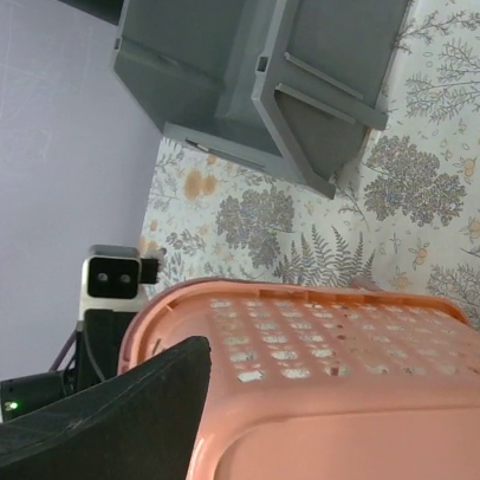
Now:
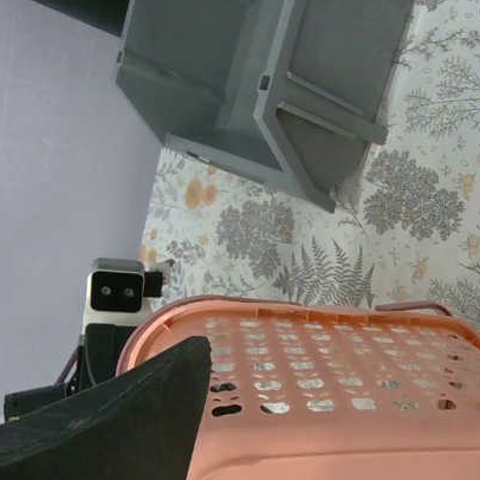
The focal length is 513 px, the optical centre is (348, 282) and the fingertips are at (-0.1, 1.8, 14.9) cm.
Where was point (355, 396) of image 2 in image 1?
[366, 362]
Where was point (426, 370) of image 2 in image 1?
[426, 342]
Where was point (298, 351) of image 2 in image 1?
[305, 326]
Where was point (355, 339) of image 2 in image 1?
[355, 317]
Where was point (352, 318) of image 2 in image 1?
[349, 299]
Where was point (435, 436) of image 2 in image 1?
[443, 396]
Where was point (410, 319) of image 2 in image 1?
[404, 299]
